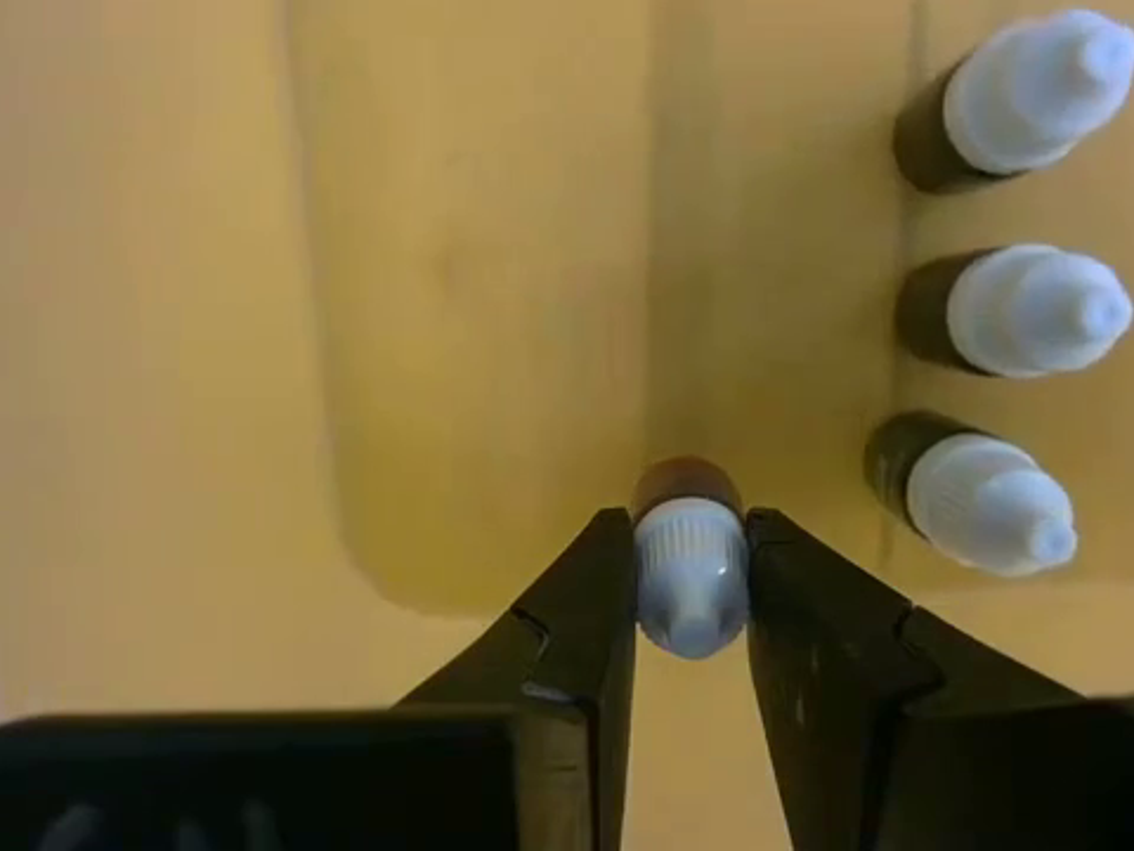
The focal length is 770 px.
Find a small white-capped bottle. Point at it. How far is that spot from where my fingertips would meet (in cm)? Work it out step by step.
Where the fingertips would meet: at (701, 553), depth ≈ 10.9 cm
Small white-capped bottle: at (1035, 91), depth ≈ 8.9 cm
Ahead = object depth - fingertip depth = 8.9 - 10.9 = -2.0 cm
Right of the fingertips ≈ 3.8 cm
Down from the fingertips ≈ -5.7 cm
Total distance = √(ahead² + right² + down²) = √((-2.0)² + 3.8² + (-5.7)²) = 7.1 cm
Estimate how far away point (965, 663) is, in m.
0.065
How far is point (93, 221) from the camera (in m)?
0.139
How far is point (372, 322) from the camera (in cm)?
14.0
